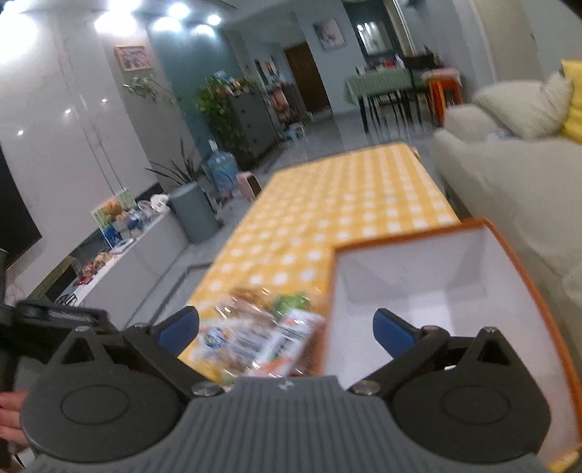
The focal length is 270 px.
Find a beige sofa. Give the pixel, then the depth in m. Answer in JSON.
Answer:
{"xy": [509, 182], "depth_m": 0.521}

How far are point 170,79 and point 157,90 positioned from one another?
30.0cm

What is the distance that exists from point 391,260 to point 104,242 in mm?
1816

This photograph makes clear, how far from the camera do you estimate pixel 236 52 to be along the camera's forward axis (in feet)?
12.186

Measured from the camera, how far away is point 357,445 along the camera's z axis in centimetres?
3.8

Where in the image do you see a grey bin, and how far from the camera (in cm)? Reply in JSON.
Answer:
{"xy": [196, 215], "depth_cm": 180.1}

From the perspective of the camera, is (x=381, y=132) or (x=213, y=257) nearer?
(x=213, y=257)

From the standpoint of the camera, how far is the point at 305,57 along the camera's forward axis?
4560 mm

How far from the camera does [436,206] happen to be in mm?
533

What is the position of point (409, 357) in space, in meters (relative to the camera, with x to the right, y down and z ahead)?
(0.035, 0.033, 0.068)

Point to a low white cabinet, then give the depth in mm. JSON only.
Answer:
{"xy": [120, 262], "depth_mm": 1364}

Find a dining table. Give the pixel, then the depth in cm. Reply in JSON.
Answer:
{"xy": [382, 84], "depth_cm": 261.1}

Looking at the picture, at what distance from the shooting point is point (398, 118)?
327.7cm

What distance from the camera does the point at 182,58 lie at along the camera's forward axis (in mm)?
2420

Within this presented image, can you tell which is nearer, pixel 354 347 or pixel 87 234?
pixel 354 347

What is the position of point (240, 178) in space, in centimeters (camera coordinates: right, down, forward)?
(-37.1, -53.4, 213.7)

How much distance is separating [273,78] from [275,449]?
590.3cm

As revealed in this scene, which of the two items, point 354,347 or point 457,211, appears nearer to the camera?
point 354,347

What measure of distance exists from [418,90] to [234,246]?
3107 mm

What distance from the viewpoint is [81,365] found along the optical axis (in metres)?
0.053

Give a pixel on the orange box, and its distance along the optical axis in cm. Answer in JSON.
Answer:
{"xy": [437, 284], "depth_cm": 34.0}

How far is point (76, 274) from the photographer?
1.360m
